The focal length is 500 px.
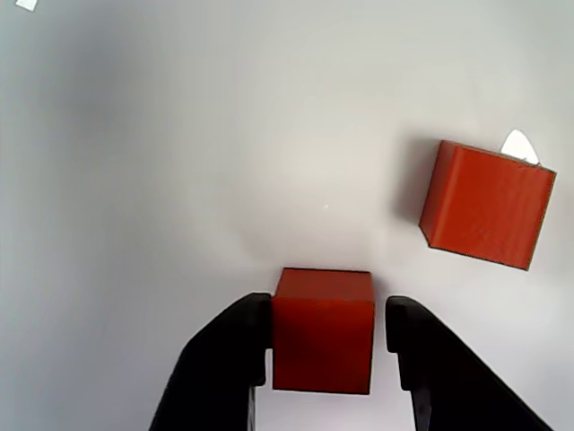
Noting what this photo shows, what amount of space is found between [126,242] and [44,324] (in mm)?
43

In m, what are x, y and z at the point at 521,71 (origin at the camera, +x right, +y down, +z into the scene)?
(0.048, -0.034, 0.106)

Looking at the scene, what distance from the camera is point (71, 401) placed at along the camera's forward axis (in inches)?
4.93

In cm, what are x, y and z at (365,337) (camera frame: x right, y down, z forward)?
(0.9, 2.5, 9.8)

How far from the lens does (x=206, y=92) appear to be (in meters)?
0.112

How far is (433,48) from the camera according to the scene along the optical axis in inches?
4.23

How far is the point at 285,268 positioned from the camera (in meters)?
0.115

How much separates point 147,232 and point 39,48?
0.216ft

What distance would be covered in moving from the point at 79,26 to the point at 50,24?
0.48 inches

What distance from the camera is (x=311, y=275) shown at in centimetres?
11.2

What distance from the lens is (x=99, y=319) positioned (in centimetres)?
12.1

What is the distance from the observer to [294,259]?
116mm

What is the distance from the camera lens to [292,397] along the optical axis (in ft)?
0.394

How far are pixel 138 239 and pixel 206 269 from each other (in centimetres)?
2.0

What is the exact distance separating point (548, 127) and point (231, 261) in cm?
8.4

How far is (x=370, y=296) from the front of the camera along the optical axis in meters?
0.100

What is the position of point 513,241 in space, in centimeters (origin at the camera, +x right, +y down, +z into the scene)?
(3.7, 0.6, 9.0)

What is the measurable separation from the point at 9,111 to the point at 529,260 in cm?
14.4
